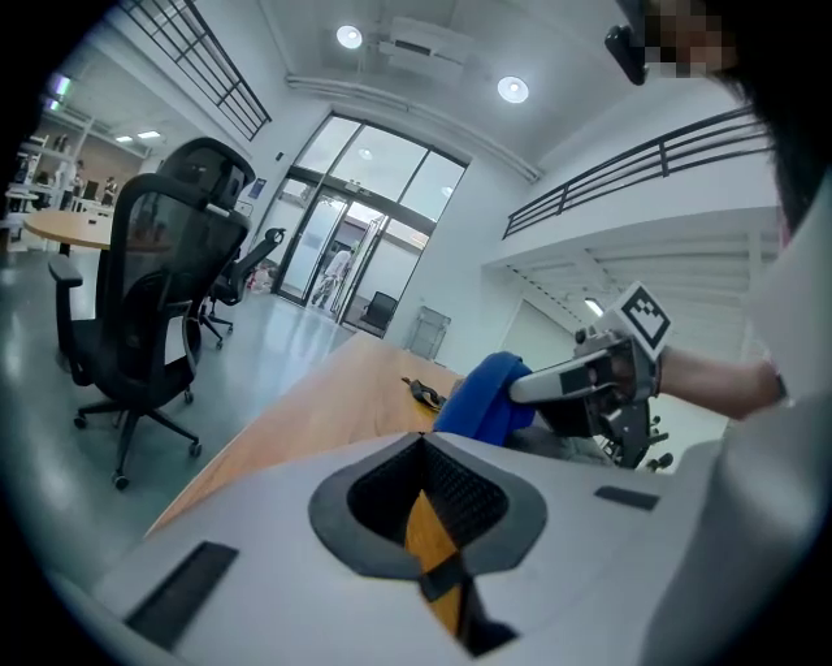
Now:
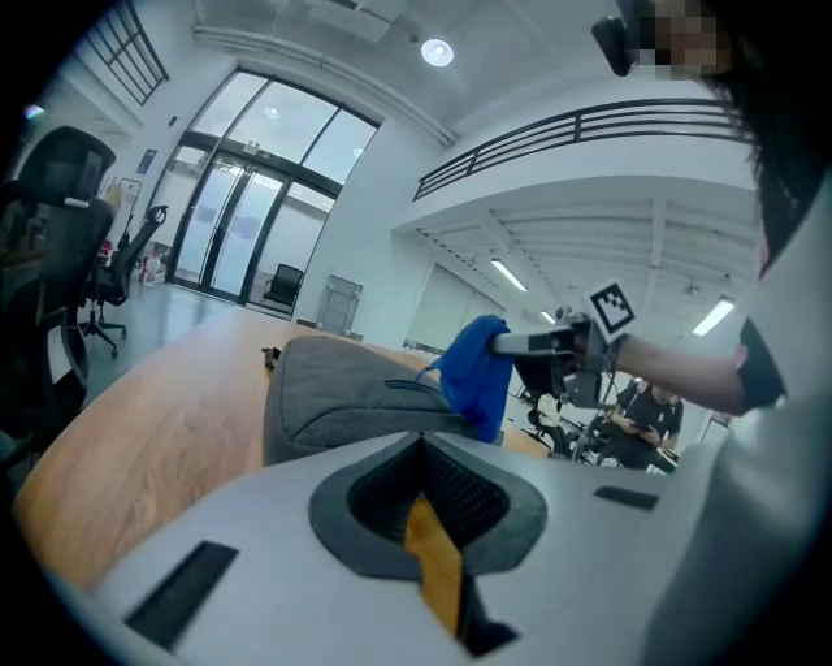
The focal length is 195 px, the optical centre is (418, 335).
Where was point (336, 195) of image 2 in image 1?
[430, 232]
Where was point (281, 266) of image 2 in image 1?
[378, 293]
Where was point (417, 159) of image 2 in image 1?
[506, 196]
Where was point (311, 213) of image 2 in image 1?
[407, 248]
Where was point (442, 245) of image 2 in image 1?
[532, 282]
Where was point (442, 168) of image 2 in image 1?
[532, 204]
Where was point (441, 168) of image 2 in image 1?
[530, 204]
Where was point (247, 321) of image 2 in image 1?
[379, 348]
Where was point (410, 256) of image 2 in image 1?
[498, 292]
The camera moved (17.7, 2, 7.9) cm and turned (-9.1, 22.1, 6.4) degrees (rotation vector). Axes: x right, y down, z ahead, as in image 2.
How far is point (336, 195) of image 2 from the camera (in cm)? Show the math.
Match in image 1: (430, 232)
Lens distortion: too large to triangulate
Depth ≈ 316.5 cm
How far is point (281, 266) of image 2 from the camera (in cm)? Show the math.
Match in image 1: (378, 293)
Lens distortion: too large to triangulate
Depth ≈ 299.6 cm
